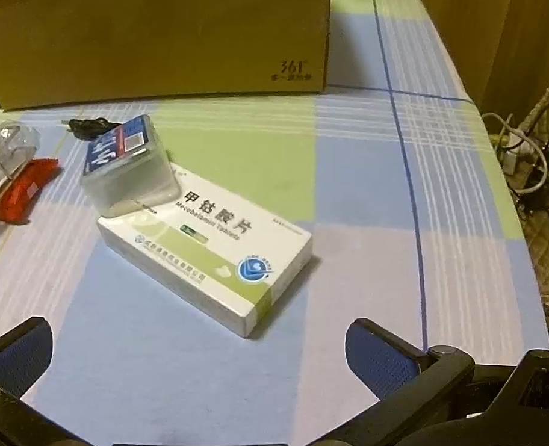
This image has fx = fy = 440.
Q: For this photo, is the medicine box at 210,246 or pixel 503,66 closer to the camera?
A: The medicine box at 210,246.
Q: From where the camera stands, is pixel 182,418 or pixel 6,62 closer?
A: Pixel 182,418.
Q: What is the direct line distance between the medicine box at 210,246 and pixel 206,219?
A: 21 mm.
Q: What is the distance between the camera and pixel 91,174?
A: 260 mm.
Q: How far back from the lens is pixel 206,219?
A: 275 mm.
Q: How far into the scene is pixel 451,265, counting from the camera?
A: 281 mm.
